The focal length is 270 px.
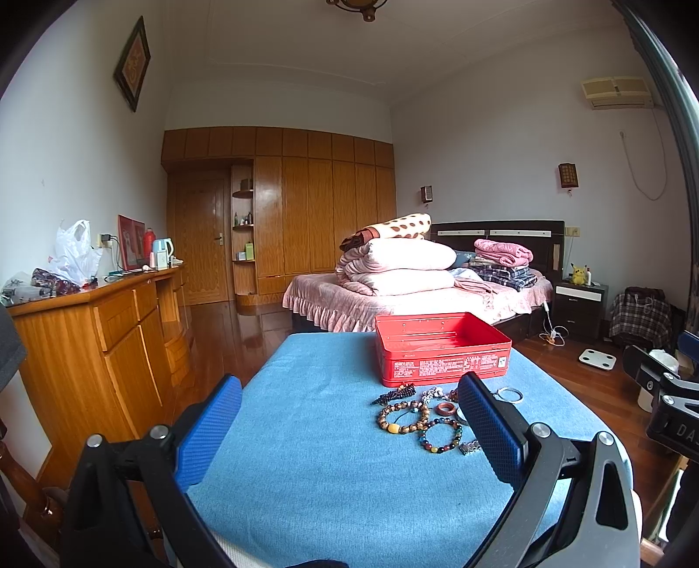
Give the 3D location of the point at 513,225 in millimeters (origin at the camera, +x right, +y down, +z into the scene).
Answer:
(1767, -775, 2425)

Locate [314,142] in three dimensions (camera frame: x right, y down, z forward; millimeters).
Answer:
(-523, -2301, 3493)

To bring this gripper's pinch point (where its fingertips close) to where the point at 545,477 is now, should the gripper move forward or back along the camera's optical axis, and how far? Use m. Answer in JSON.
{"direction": "back", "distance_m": 0.088}

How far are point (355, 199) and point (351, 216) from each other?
0.920 ft

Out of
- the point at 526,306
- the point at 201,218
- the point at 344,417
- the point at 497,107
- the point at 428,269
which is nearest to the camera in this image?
the point at 344,417

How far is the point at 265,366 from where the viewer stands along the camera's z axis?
0.534 metres

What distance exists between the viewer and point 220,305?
3.670 meters

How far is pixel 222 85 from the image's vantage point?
2.700 metres

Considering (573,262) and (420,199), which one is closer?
(573,262)

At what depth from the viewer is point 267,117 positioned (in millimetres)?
3128

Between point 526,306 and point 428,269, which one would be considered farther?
point 526,306

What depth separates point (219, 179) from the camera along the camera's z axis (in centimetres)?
345.6

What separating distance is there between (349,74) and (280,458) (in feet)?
14.628

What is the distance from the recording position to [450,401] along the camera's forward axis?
0.383 meters

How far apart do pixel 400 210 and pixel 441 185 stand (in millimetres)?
950

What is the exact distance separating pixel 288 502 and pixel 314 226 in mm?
3747

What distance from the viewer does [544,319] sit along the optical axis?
190.2 centimetres

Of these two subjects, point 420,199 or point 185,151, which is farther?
point 420,199

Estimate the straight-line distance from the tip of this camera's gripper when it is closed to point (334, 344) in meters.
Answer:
0.538

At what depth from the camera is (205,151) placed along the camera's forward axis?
2871 mm

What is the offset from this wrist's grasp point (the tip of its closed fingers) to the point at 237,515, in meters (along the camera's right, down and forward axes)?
(-0.109, 0.178, 0.049)

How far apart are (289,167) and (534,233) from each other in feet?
10.527

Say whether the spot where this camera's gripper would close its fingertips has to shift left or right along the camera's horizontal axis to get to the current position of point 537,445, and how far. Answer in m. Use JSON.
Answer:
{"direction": "right", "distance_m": 0.055}

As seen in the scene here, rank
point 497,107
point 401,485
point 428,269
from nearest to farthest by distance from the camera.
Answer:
1. point 401,485
2. point 428,269
3. point 497,107

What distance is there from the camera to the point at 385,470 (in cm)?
25.4

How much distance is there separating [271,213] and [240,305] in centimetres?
134.7

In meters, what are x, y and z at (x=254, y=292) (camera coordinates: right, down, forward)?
(-1.346, -0.080, 3.645)
